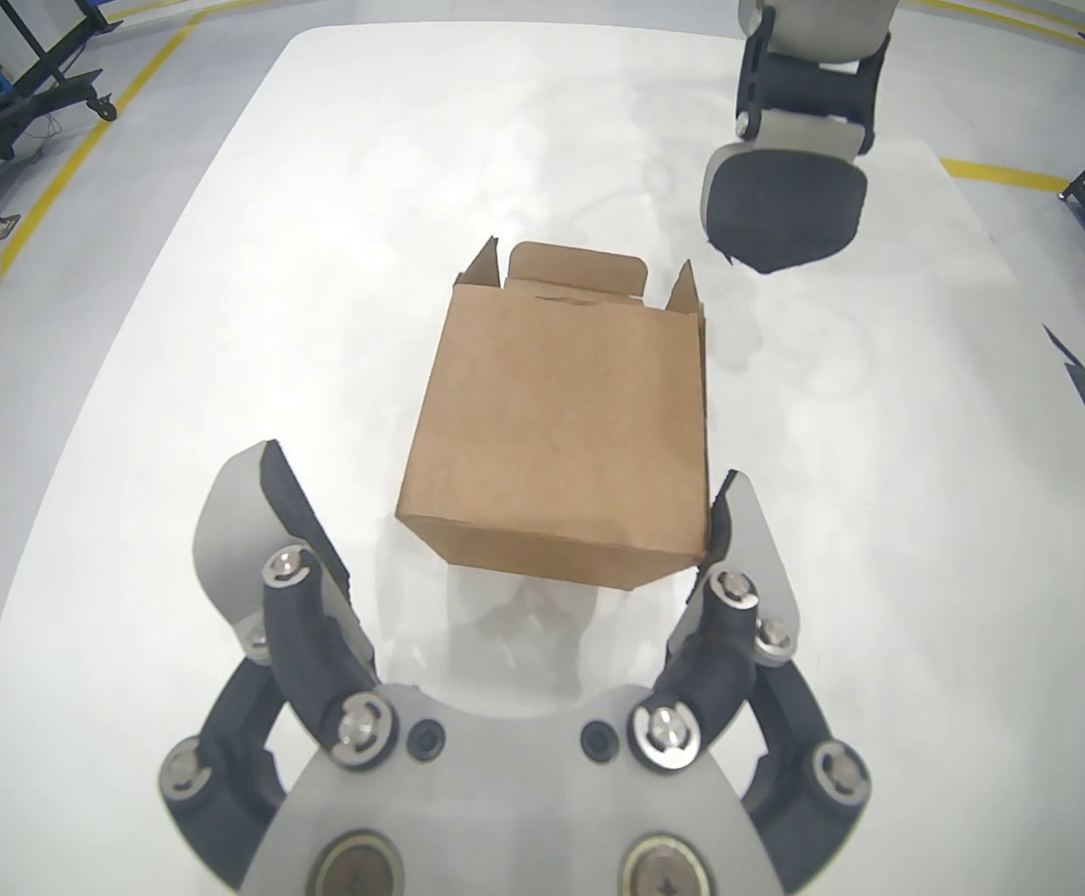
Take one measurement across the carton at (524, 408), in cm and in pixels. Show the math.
Real size ≈ 8.1 cm
Edges: (425, 395), (706, 433)
Apparent size = √((706 - 425)² + (433 - 395)²) = 284 px
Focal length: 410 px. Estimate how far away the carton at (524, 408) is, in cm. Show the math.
Depth = focal length × real size / apparent size = 410 × 8.1 / 284 = 11.7 cm
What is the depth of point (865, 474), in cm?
19.6
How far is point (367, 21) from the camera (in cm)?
168.8
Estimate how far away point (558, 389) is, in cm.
11.8
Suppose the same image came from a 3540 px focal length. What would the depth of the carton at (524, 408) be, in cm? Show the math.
Depth = focal length × real size / apparent size = 3540 × 8.1 / 284 = 101.0 cm
